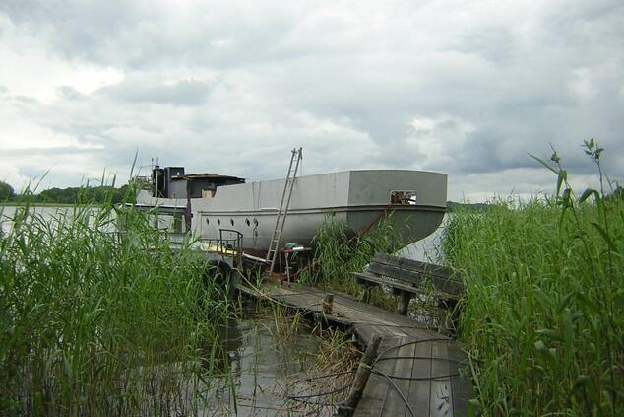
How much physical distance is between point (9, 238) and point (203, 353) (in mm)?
3324

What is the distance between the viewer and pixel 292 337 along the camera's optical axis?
22.1 feet

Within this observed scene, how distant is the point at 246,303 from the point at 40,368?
6452 mm

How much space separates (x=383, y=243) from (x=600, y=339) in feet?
23.5

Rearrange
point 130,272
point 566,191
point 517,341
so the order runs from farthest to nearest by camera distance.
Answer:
1. point 130,272
2. point 517,341
3. point 566,191

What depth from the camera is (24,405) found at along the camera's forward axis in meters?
3.19

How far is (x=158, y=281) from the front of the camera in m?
3.88

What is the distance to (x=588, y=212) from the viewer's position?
13.3 ft

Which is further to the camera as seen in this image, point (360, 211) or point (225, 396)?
point (360, 211)

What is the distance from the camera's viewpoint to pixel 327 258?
371 inches

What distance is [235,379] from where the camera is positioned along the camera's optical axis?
5176 mm

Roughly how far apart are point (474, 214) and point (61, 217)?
17.8 feet

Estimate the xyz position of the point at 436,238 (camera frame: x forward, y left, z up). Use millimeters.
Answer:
(9367, -2194, -520)

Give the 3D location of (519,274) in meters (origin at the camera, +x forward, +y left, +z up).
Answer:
(3.28, -1.28, -0.41)

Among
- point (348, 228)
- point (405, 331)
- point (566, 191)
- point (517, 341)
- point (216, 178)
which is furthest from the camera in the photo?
point (216, 178)

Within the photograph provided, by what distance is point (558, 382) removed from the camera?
8.67ft

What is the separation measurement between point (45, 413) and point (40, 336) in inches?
18.3

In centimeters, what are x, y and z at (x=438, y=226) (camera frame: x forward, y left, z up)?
(1141, -272, -38)

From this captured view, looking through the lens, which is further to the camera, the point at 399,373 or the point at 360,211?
the point at 360,211

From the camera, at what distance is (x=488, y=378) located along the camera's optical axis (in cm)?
291

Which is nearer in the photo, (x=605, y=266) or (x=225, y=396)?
(x=605, y=266)

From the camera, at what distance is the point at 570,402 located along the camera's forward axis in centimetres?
253

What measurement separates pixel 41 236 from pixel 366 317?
13.4 feet
